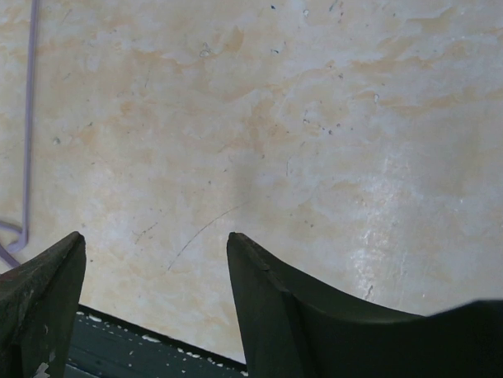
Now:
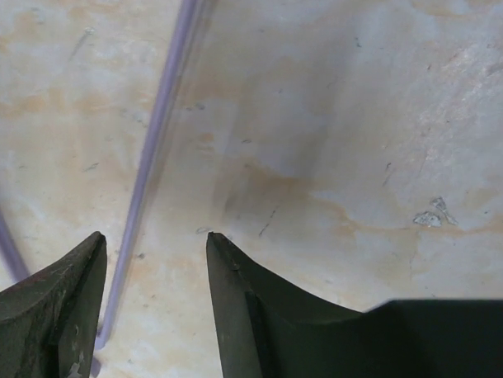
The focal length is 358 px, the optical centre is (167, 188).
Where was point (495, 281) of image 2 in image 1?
[234, 73]
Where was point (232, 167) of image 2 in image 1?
[129, 54]
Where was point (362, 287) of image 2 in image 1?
[191, 98]
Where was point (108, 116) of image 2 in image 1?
[76, 46]
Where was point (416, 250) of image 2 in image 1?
[205, 69]
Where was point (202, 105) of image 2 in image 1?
[115, 29]
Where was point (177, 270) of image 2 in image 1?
[109, 126]
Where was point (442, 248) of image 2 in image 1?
[213, 65]
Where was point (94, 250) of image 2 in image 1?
on the gripper
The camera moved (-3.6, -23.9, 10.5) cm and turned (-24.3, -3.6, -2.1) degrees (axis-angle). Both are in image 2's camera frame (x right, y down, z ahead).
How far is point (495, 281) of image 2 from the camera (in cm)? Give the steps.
Same point in image 1: (234, 73)
Lens distortion: small
Corrected for the turn = (234, 73) rotated by (24.3, 3.6, 2.1) degrees = (289, -136)
Parallax in y = -136 − 281 = -417 px
Pixels from centre = -136 − 188 = -324 px
Depth = (focal length × move down − pixels from centre × move ahead) / parallax = (358 × (-23.9) − (-324) × 10.5) / (-417) = (-8556.2 − (-3402)) / (-417) = -5154.2 / (-417) = 12.4 cm
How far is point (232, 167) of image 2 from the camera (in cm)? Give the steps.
Same point in image 1: (129, 54)
Lens distortion: small
Corrected for the turn = (129, 54) rotated by (24.3, 3.6, 2.1) degrees = (153, -168)
Parallax in y = -168 − 167 = -335 px
Pixels from centre = -168 − 188 = -356 px
Depth = (focal length × move down − pixels from centre × move ahead) / parallax = (358 × (-23.9) − (-356) × 10.5) / (-335) = (-8556.2 − (-3738)) / (-335) = -4818.2 / (-335) = 14.4 cm
